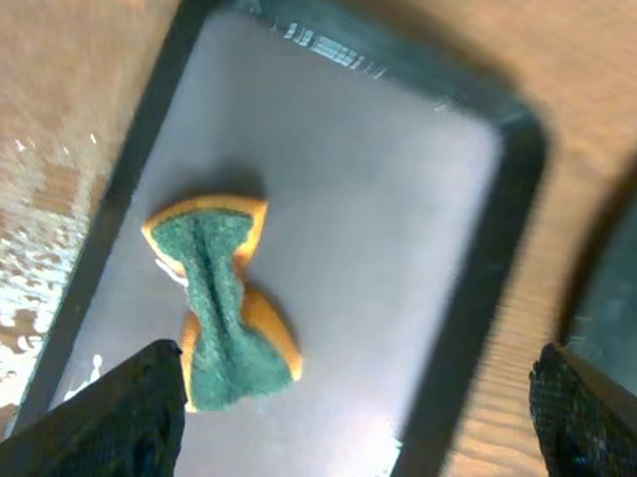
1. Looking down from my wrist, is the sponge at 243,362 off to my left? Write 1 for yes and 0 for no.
1
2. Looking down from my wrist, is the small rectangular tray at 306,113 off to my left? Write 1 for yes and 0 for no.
1
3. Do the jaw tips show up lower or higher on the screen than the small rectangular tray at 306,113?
lower
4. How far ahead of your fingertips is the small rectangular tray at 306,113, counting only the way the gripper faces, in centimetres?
18.5 cm
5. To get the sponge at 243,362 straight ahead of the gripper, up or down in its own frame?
down
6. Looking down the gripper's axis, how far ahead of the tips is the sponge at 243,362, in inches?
4.2 in
